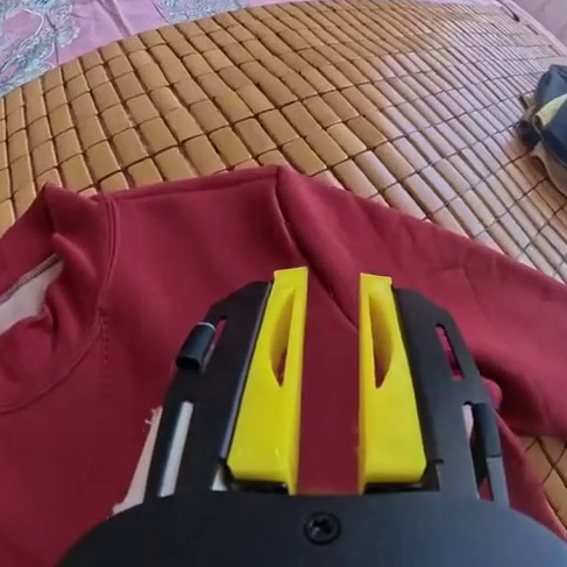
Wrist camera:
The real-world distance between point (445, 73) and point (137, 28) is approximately 36.1 cm.
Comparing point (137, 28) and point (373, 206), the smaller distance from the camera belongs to point (373, 206).
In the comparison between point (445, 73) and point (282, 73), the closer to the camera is point (282, 73).
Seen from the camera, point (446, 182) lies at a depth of 24.7 cm.
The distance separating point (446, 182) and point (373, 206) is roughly 8.9 cm.
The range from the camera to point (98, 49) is 26.2 cm.
